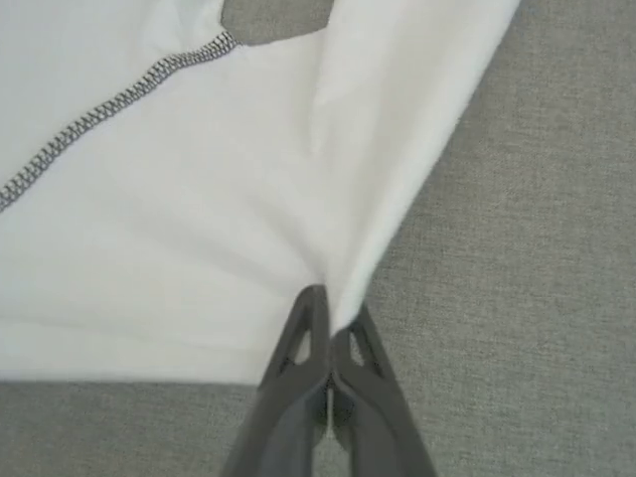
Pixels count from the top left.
From where this photo was taken, how far away is the spot at pixel (86, 45)? A rough figure will do. Tell me briefly.

That's 21 cm.

Compute the norm of the vector from the spot at pixel (393, 59) to the spot at pixel (200, 137). A rough figure will do. Tell me briefly.

My estimate is 7 cm.

Depth estimate for the spot at pixel (393, 59), please. A rough figure will do. Tell me briefly.

It's about 17 cm away.

What is the distance between the camera and the spot at pixel (203, 125)? A rough figure will do. Tell me briefly.

Estimated at 18 cm.

